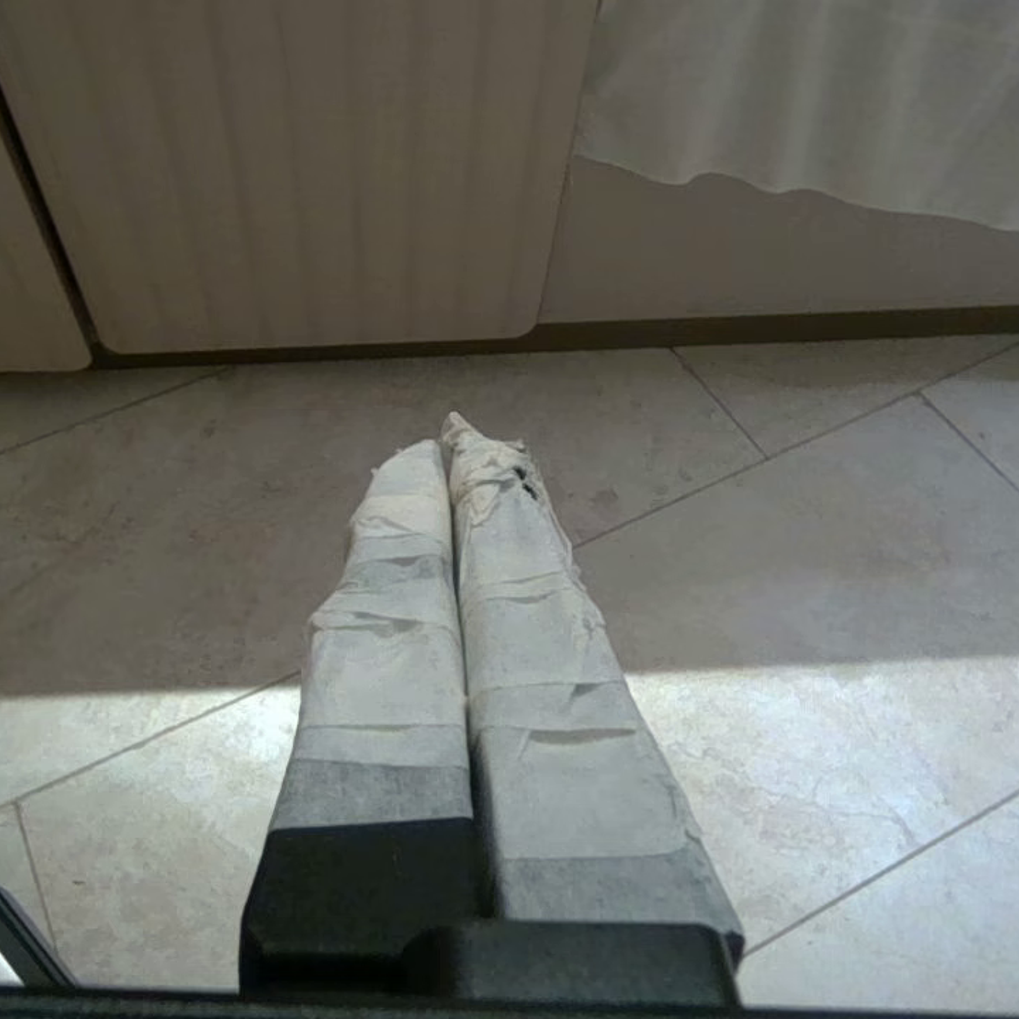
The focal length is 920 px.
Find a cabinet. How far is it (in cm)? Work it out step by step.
Location: (314, 171)
Endpoints: (37, 177), (563, 177)
Size in pixels = 563 - 37 = 526 px
Real size ≈ 41.8 cm
Depth = focal length * real size / size in pixels = 920 * 41.8 / 526 = 73.1 cm
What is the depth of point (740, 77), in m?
0.670
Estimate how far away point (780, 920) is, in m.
0.661
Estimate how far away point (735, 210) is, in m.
0.787
